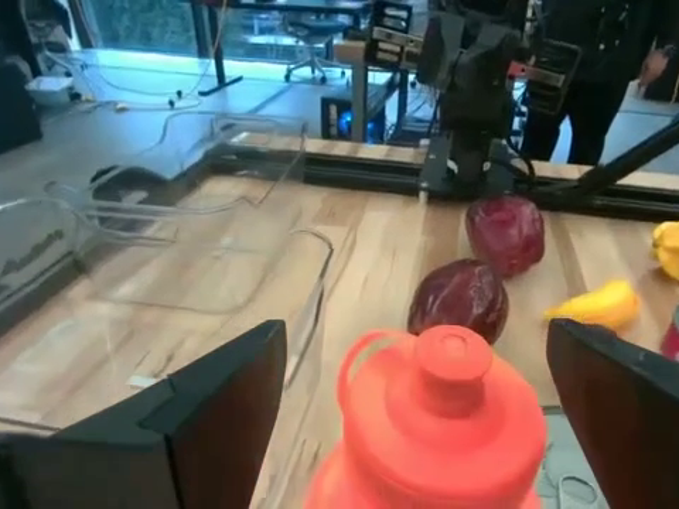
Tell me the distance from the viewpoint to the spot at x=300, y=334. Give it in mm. 392 mm
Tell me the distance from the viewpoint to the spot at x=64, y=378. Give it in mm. 356 mm
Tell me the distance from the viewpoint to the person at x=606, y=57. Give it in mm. 1546 mm
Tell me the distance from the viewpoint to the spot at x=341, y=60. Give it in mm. 1770 mm
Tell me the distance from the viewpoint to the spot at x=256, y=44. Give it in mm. 4338 mm
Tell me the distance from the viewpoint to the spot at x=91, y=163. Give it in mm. 2926 mm
